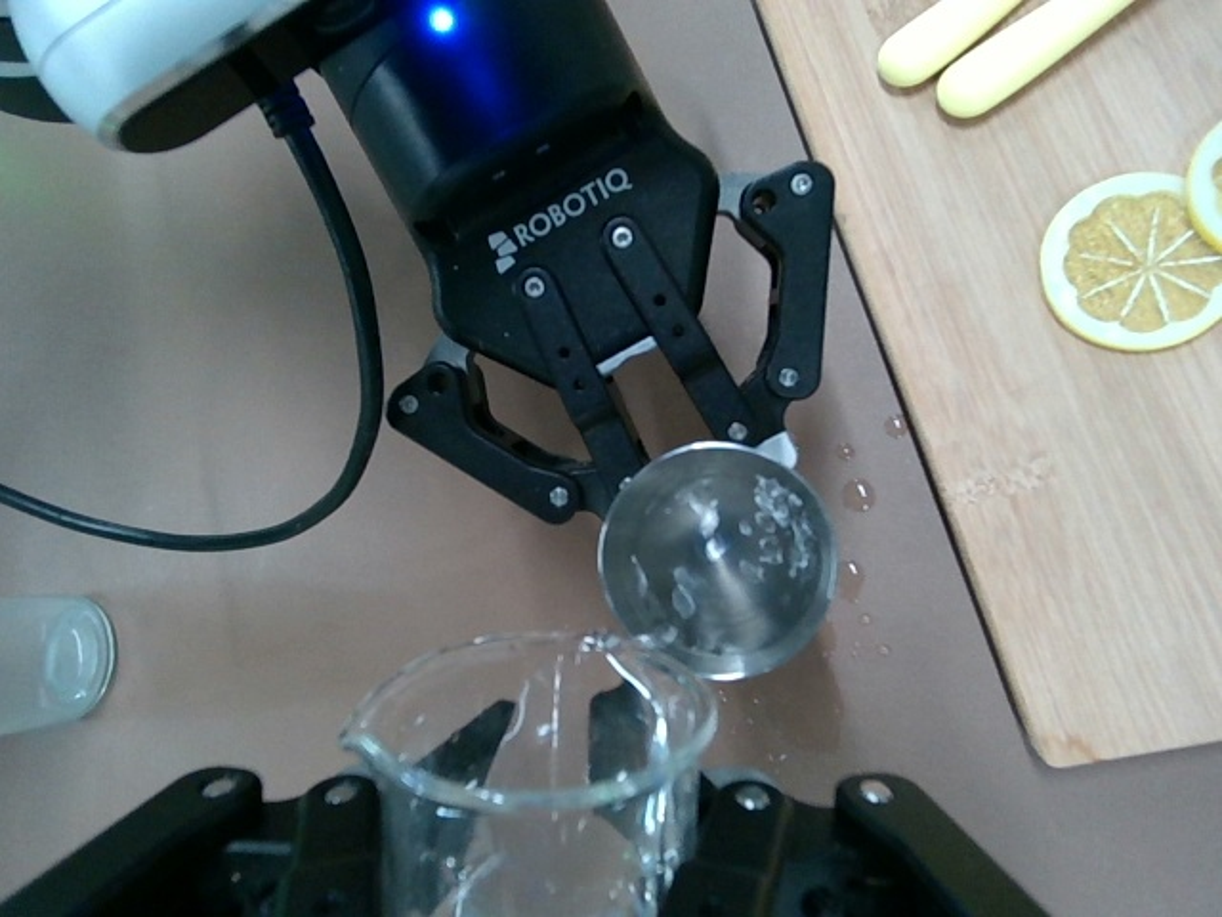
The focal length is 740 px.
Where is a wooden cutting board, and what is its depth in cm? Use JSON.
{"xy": [1075, 453], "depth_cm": 24.1}
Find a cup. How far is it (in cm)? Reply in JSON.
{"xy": [531, 759], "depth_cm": 13.4}
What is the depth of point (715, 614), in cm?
16.5
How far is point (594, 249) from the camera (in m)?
0.186
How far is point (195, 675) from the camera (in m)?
0.393
